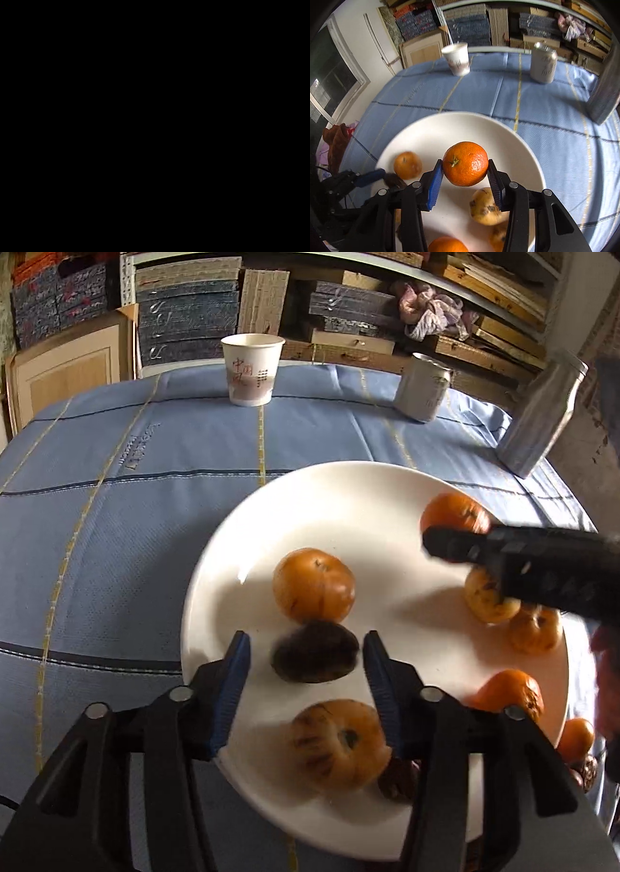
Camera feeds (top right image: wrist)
Hey, how wide's the bright orange dimpled mandarin located at x=465, y=163 in meters? Leave out the unit.
=> 0.043
distance from camera to the bright orange dimpled mandarin located at x=465, y=163 in meters? Leave out the unit.
=> 0.100
